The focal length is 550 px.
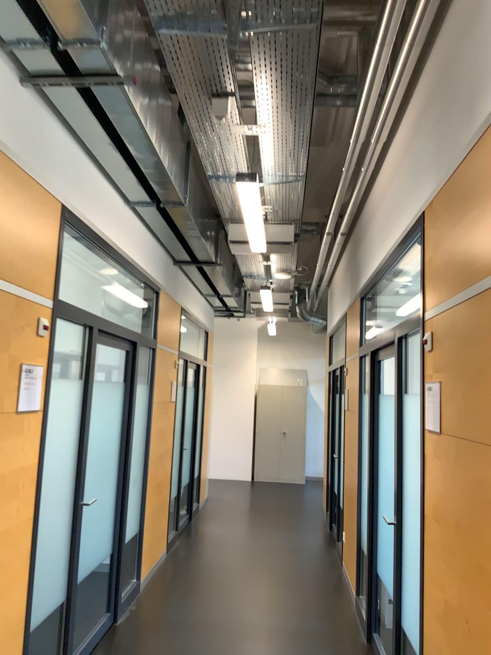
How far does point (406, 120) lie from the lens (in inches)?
119

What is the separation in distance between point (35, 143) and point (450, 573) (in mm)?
2426

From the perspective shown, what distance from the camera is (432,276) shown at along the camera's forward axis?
228cm

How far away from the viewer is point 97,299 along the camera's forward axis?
341cm

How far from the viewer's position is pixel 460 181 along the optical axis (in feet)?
6.88

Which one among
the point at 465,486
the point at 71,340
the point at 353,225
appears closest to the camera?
the point at 465,486

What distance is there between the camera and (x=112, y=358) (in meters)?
3.80

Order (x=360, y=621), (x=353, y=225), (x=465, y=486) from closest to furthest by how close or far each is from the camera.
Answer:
(x=465, y=486) → (x=360, y=621) → (x=353, y=225)

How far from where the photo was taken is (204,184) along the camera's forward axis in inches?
166

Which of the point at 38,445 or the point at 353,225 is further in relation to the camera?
the point at 353,225

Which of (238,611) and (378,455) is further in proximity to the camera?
(238,611)

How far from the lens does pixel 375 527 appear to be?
12.7ft

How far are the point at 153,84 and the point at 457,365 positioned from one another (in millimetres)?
1871

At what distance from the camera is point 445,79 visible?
2221mm

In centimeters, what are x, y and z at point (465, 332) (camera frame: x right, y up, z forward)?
(81, -4, 202)

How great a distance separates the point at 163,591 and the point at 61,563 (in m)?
1.91

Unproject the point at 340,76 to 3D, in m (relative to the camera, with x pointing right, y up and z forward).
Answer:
(0.67, 1.70, 3.82)

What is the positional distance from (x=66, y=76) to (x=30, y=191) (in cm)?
51

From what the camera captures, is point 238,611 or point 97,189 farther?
point 238,611

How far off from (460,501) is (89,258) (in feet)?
7.81

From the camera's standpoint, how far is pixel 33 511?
2494 millimetres

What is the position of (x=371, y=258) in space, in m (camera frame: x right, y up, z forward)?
(0.97, 0.48, 4.20)

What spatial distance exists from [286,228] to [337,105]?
1.19 metres
